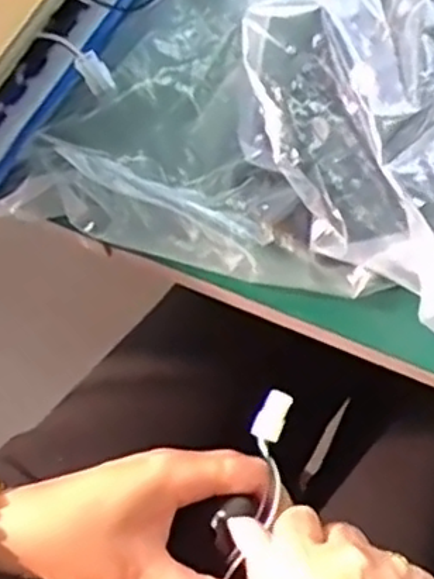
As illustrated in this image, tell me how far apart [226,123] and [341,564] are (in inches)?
9.17

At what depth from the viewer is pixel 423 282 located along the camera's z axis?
13.94 inches

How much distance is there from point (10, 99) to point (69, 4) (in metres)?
0.06

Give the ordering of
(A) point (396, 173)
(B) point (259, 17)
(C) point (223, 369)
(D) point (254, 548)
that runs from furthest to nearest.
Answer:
(C) point (223, 369), (B) point (259, 17), (D) point (254, 548), (A) point (396, 173)

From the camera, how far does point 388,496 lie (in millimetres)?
549

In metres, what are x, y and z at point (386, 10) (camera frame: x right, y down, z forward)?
(0.084, -0.137, 0.415)

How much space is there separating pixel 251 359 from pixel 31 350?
4.717 ft

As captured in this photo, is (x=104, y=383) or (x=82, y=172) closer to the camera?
(x=82, y=172)

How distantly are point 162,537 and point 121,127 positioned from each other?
205mm

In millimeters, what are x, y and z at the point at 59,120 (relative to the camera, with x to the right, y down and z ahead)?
(-79, -86, 443)

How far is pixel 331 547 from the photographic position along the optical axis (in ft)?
1.14

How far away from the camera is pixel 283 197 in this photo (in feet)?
1.35

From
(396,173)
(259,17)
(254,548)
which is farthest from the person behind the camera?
(259,17)

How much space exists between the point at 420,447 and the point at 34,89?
1.071 ft

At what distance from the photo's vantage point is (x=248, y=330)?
52.1 cm

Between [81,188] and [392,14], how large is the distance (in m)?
0.17

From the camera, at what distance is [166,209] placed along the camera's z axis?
418 millimetres

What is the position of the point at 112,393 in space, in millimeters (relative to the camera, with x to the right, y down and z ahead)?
(-70, 70, 562)

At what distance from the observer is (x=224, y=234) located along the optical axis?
1.374 feet

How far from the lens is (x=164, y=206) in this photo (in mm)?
419

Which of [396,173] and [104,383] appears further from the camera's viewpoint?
[104,383]

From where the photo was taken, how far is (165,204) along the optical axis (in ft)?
1.38

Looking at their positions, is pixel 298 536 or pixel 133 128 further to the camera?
pixel 133 128
